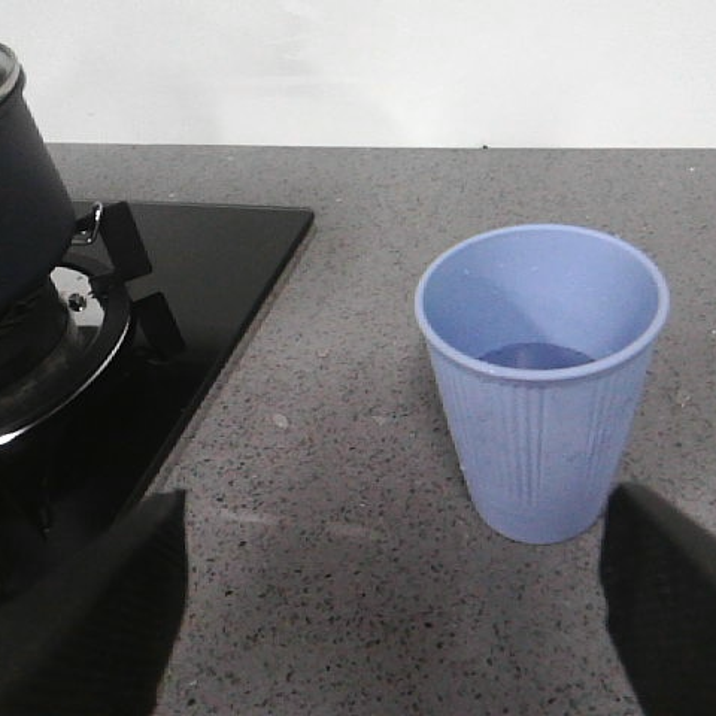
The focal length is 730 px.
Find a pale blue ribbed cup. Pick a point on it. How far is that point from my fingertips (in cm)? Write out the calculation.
Where the fingertips would meet: at (405, 540), depth ~ 11.7 cm
Pale blue ribbed cup: at (542, 316), depth ~ 29.1 cm
Ahead = object depth - fingertip depth = 29.1 - 11.7 = 17.4 cm
Right of the fingertips ~ 5.6 cm
Down from the fingertips ~ -4.2 cm
Straight-line distance = sqrt(ahead**2 + right**2 + down**2) = sqrt(17.4**2 + 5.6**2 + (-4.2)**2) = 18.8 cm
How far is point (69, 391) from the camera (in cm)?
38.0
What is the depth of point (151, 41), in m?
0.559
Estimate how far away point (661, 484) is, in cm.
30.9
